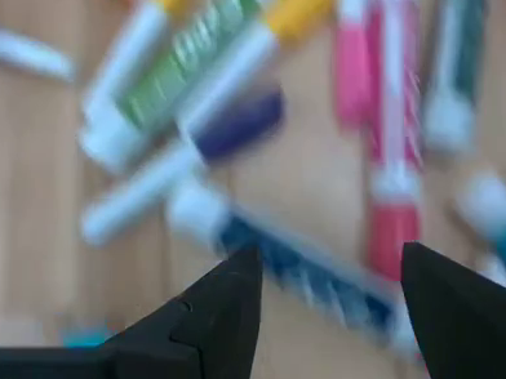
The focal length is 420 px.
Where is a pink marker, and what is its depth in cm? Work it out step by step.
Position in the image: (395, 124)
Endpoints: (373, 115), (417, 116)
Apparent size = sqrt((417 - 373)^2 + (116 - 115)^2) = 44 px
Physical size: about 1.5 cm
Distance = focal length * physical size / apparent size = 420 * 1.5 / 44 = 14.3 cm
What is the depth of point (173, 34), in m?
0.17
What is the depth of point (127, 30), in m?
0.16
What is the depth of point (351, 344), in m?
0.15
